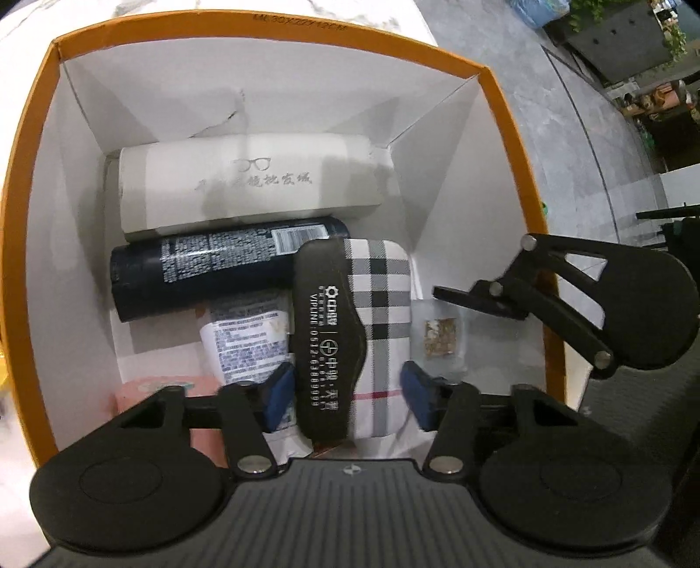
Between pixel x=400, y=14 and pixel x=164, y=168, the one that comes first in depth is pixel x=164, y=168.
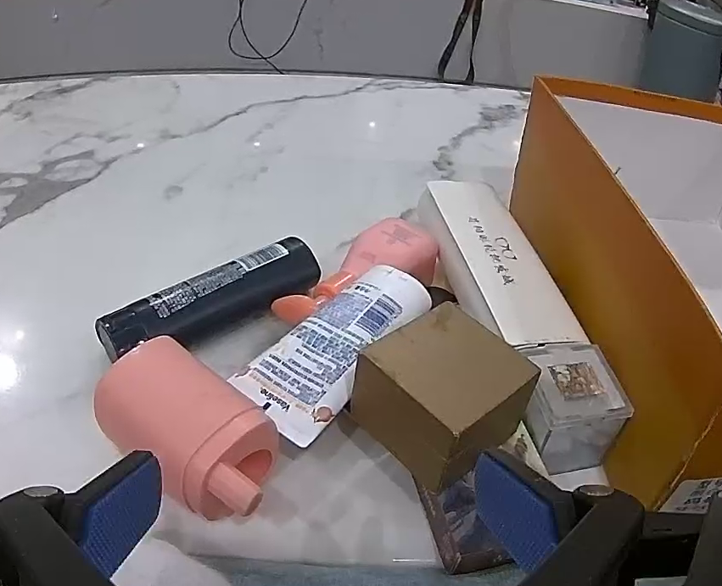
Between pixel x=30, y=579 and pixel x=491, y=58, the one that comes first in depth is pixel x=30, y=579.
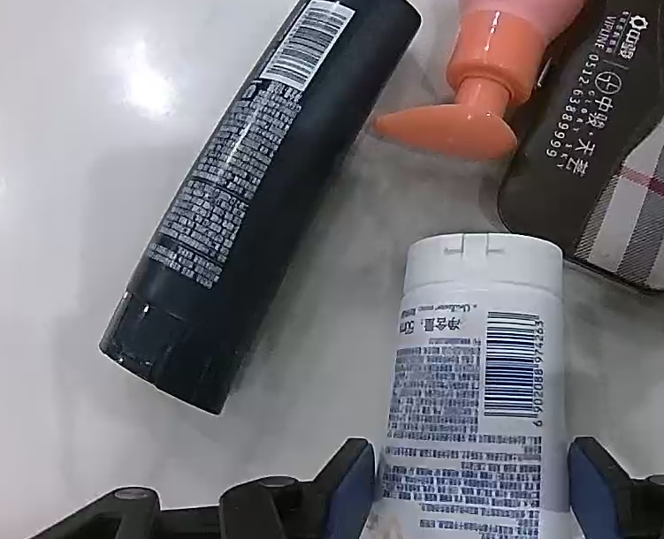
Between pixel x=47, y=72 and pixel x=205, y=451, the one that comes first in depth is pixel x=205, y=451.
